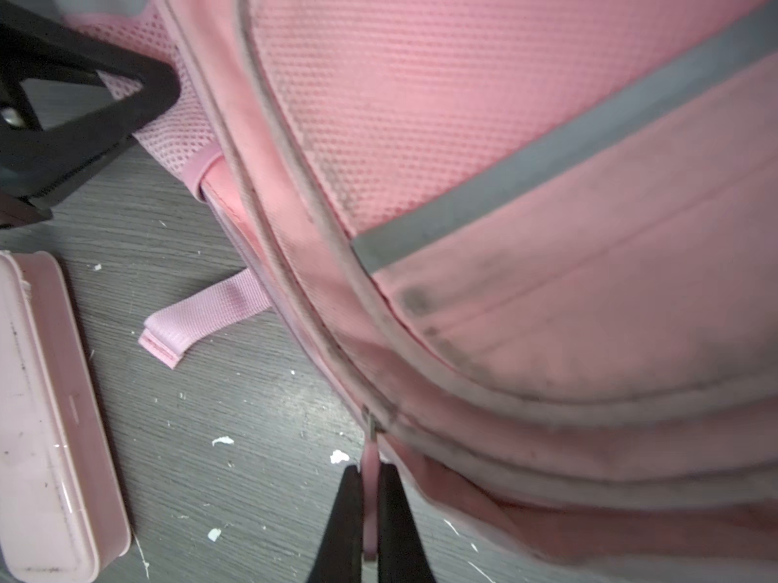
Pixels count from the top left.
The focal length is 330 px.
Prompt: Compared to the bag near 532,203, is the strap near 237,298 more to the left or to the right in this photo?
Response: left

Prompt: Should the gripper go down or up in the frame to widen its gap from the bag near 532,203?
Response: down

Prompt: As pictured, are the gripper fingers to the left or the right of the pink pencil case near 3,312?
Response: right

